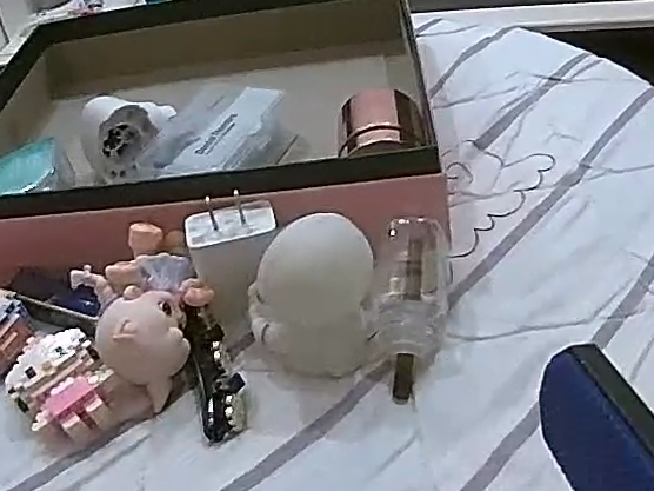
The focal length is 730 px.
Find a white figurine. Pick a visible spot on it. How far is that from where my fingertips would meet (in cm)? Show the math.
Where the fingertips would meet: at (238, 347), depth ≈ 12.9 cm
White figurine: at (308, 292), depth ≈ 27.1 cm
Ahead = object depth - fingertip depth = 27.1 - 12.9 = 14.2 cm
Right of the fingertips ≈ 2.8 cm
Down from the fingertips ≈ 1.9 cm
Straight-line distance = √(ahead² + right² + down²) = √(14.2² + 2.8² + 1.9²) = 14.6 cm
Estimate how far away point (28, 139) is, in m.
0.510
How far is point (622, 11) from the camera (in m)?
1.139
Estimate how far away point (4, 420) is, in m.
0.300
